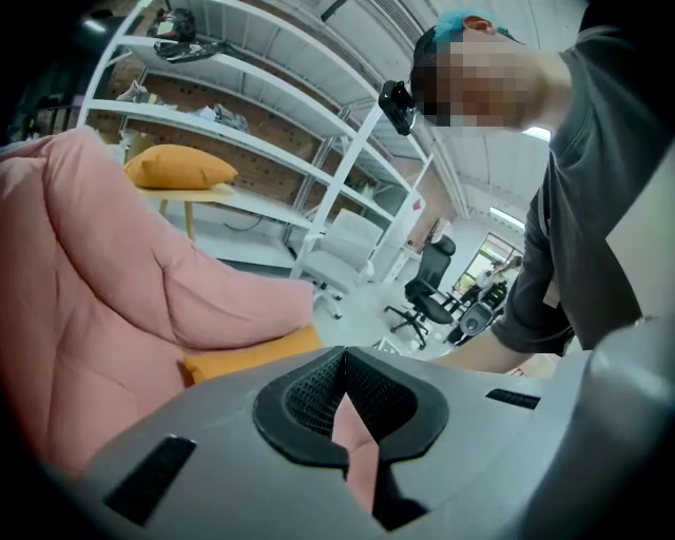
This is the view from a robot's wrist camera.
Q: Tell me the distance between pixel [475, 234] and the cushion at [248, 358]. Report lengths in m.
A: Approximately 6.09 m.
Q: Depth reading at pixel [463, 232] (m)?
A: Approximately 4.38 m.
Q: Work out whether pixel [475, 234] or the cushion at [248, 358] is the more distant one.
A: Pixel [475, 234].
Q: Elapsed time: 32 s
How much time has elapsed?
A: 32 seconds have elapsed.
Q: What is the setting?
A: It is an indoor room with white metal shelving, a brick wall and office chairs.
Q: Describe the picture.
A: A fisheye view over a grey gripper shows a pink upholstered seat, orange cushions, white shelves, office chairs and a person in a dark top leaning in.
